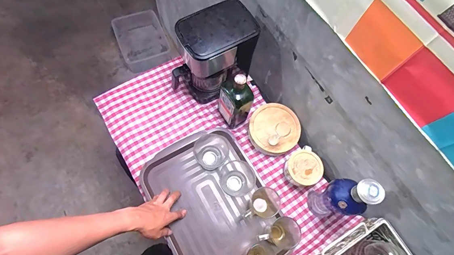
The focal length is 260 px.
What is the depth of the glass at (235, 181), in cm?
72.1
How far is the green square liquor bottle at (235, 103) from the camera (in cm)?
73.4
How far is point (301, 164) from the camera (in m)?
0.71
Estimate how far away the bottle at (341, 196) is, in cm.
63.7
